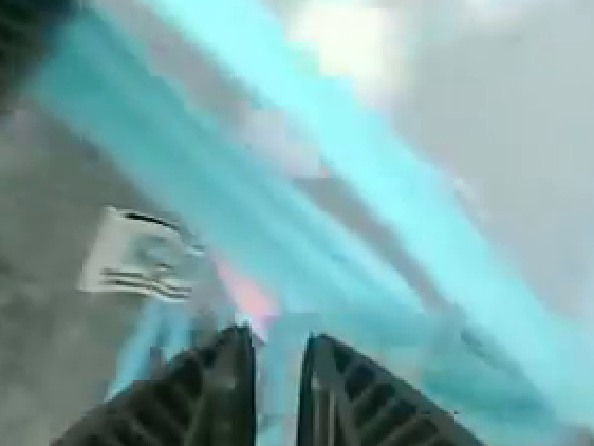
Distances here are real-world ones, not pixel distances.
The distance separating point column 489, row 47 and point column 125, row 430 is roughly 16.7 cm.
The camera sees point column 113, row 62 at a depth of 14.4 cm.
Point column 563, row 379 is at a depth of 14.1 cm.
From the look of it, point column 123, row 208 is 24.5 cm from the camera.
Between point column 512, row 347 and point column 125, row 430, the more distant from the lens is point column 512, row 347.
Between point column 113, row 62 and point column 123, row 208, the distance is 10.4 cm.
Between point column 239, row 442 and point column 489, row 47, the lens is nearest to point column 239, row 442.
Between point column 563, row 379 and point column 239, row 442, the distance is 5.2 cm.
